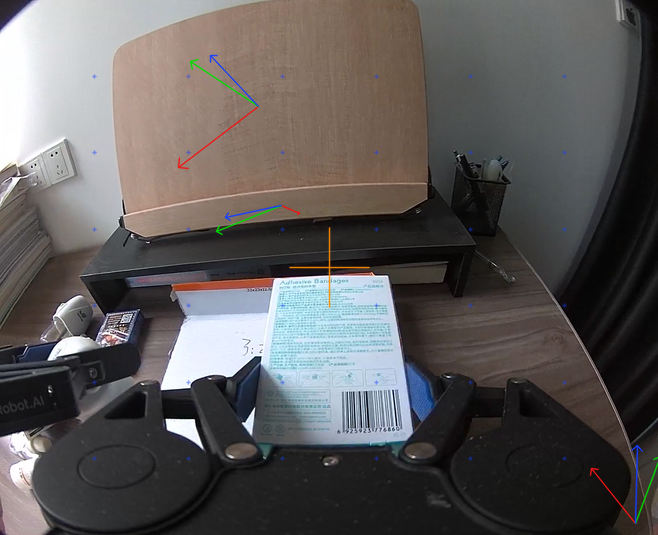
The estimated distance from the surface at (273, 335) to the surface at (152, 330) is 0.277 m.
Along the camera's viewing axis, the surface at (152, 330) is 0.330 m out.
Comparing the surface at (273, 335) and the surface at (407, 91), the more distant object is the surface at (407, 91).
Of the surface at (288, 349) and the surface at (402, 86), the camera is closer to the surface at (288, 349).
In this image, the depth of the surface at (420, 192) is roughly 0.318 m.
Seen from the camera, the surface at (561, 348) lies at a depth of 0.272 m.
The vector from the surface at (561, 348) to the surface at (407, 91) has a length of 0.337 m.
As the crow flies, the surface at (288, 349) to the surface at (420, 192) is 0.259 m.
